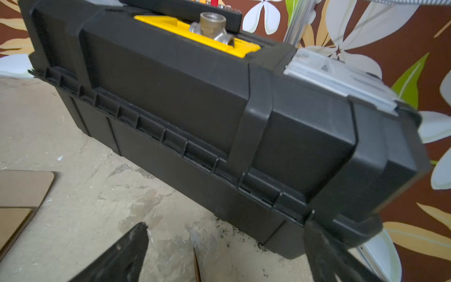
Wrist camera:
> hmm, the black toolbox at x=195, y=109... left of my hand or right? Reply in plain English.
Horizontally, the black toolbox at x=195, y=109 is offset from the gripper to the left.
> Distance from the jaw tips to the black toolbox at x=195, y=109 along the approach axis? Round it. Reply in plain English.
Projected onto the approach axis, the distance from the fingertips to the black toolbox at x=195, y=109 comes to 7 centimeters.
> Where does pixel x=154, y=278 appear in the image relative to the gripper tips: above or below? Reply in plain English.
Pixel x=154, y=278 appears below the gripper tips in the image.
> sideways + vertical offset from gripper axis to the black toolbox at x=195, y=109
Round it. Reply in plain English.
To line the gripper up with the black toolbox at x=195, y=109 in its own frame, it should move 3 centimeters left and 5 centimeters up.
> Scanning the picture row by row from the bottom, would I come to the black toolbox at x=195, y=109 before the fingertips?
No.
